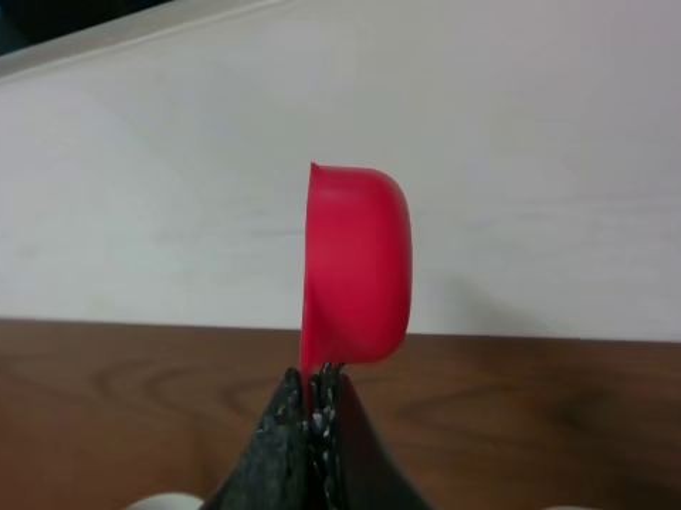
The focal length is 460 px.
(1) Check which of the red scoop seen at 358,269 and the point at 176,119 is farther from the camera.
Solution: the point at 176,119
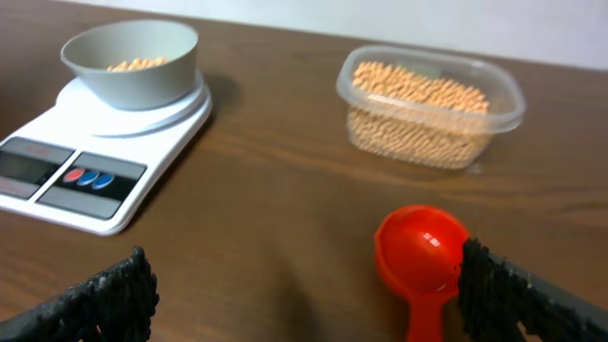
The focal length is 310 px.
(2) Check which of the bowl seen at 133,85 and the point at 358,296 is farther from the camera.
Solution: the bowl seen at 133,85
